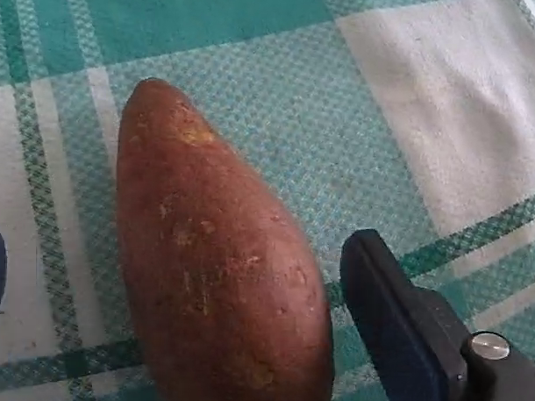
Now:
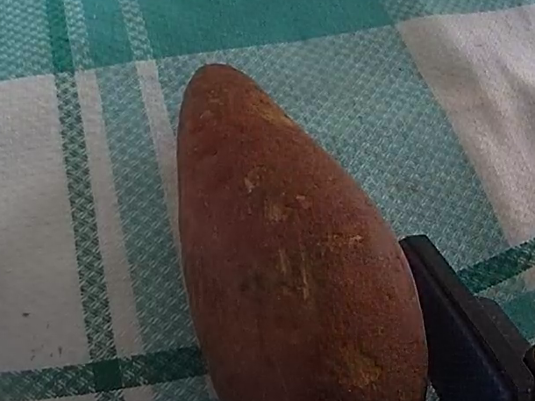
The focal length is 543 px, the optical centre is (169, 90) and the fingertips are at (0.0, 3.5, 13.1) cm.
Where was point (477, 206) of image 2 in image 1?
[409, 199]
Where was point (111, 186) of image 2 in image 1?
[69, 191]
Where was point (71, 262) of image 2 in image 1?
[37, 263]
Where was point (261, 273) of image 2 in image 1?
[170, 292]
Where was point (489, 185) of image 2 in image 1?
[421, 179]
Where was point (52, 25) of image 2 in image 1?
[7, 34]
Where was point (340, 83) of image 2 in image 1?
[280, 82]
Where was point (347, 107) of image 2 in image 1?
[286, 106]
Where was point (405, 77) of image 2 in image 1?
[343, 74]
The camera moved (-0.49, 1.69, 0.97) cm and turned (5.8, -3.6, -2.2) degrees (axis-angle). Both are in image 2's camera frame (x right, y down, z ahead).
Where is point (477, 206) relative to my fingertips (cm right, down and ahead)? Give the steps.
Match in image 1: (409, 199)
Lens distortion: large, but it has little effect on this depth
Corrected for the turn = (409, 199) rotated by (-5.8, 3.6, 2.2) degrees = (453, 272)
Parallax in y = 272 - 206 = 66 px
Pixels from centre = 272 - 90 = 182 px
Depth = (focal length * move down - pixels from centre * move ahead) / parallax = (543 * 1.69 - 182 * 0.97) / 66 = (917.67 - 176.54) / 66 = 741.13 / 66 = 11.2 cm
Right of the camera: about 7.3 cm
Down from the camera: about 2.8 cm
From the fingertips = (right, down, depth) - fingertips = (7.3, 2.8, 11.2) - (0.0, 3.5, 13.1) = (7.3, -0.7, -1.9) cm
Between the fingers? no
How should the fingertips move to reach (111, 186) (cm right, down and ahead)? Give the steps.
Match in image 1: (69, 191)
Lens distortion: small
Corrected for the turn = (69, 191) rotated by (-5.8, 3.6, 2.2) degrees = (97, 244)
Parallax in y = 244 - 186 = 58 px
Pixels from centre = 244 - 90 = 154 px
Depth = (focal length * move down - pixels from centre * move ahead) / parallax = (543 * 1.69 - 154 * 0.97) / 58 = (917.67 - 149.38) / 58 = 768.29 / 58 = 13.2 cm
Right of the camera = (x - centre x) * depth / focal length = (111 - 169) * 13.2 / 543 = -1.4 cm
Down from the camera = (y - centre y) * depth / focal length = (186 - 90) * 13.2 / 543 = 2.3 cm
From the fingertips = (right, down, depth) - fingertips = (-1.4, 2.3, 13.2) - (0.0, 3.5, 13.1) = (-1.4, -1.2, 0.1) cm
Between the fingers? maybe
